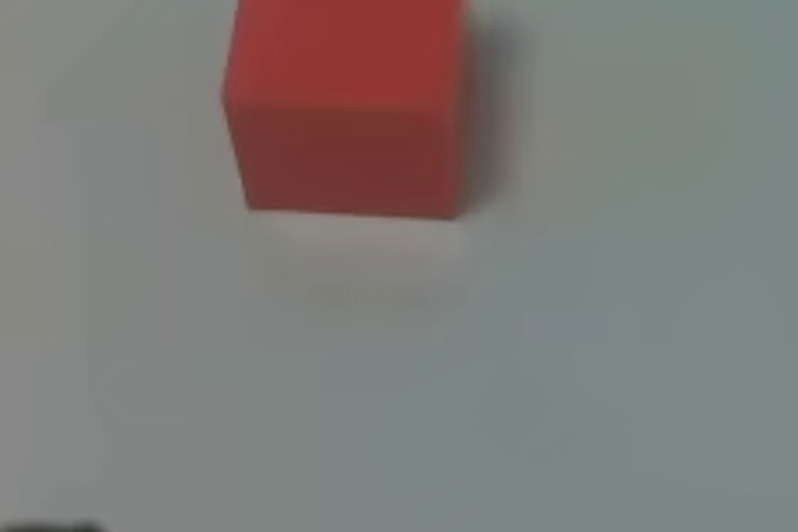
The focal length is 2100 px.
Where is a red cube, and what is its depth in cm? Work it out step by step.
Position in the image: (351, 68)
Opposite edges: (229, 62), (474, 74)
Size in pixels = √((474 − 229)² + (74 − 62)²) = 245 px
Physical size ≈ 4.4 cm
Distance from the camera = focal length × physical size / size in pixels = 2100 × 4.4 / 245 = 37.7 cm
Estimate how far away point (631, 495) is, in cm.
36.7
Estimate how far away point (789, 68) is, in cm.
42.0
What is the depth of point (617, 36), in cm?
42.4
